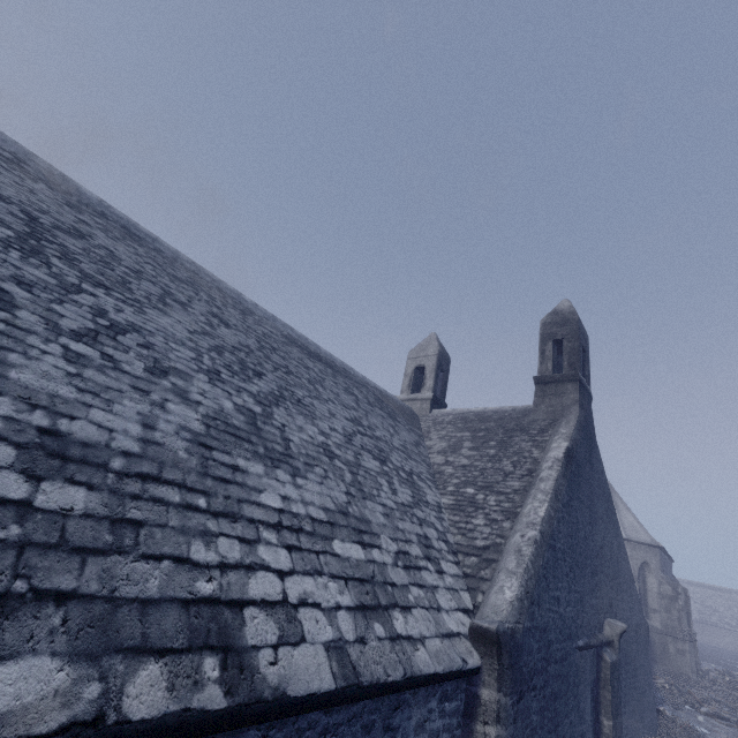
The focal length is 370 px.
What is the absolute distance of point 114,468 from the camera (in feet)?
9.68

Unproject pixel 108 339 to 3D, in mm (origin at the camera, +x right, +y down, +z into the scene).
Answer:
(-2945, -333, 4180)

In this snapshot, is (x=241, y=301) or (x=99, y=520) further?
(x=241, y=301)

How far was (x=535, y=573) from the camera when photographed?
5.78m

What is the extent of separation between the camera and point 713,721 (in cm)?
1553

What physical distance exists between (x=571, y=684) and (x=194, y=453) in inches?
326

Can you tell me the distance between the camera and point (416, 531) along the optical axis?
625 cm

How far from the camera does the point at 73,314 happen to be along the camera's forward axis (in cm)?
407

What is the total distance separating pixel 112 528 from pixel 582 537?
33.1 feet

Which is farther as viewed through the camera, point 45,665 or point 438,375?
point 438,375

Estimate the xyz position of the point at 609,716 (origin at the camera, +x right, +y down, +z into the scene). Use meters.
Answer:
(5.55, 8.03, 8.52)

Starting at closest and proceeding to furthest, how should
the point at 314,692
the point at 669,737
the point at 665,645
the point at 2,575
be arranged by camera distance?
1. the point at 2,575
2. the point at 314,692
3. the point at 669,737
4. the point at 665,645

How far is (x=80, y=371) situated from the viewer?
348 centimetres

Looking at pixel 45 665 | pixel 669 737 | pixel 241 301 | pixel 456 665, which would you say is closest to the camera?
pixel 45 665

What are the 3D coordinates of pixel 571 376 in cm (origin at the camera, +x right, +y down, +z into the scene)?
(627, 23, 1144)

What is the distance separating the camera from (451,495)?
8.67m

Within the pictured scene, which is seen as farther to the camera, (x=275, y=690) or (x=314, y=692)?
(x=314, y=692)

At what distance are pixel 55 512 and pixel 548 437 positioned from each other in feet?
34.1

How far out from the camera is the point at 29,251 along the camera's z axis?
4.50 metres

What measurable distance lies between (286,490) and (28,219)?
5.25m

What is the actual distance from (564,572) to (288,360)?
7.21m

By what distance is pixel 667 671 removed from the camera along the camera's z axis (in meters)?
23.1

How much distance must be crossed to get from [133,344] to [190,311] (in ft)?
7.83
